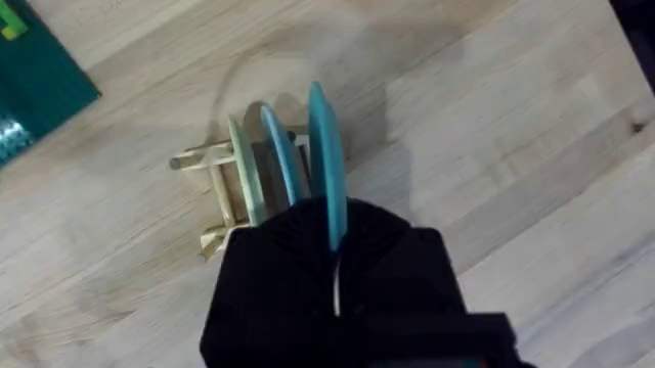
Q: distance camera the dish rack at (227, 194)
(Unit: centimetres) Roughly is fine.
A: It's about 31cm away.
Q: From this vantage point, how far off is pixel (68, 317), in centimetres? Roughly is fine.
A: Looks like 31cm.
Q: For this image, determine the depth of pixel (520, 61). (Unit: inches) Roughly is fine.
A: About 13in.
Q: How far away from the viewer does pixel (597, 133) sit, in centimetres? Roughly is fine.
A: Close to 35cm.
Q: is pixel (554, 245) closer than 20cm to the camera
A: no
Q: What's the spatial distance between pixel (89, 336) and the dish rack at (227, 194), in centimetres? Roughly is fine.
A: Estimated: 17cm.
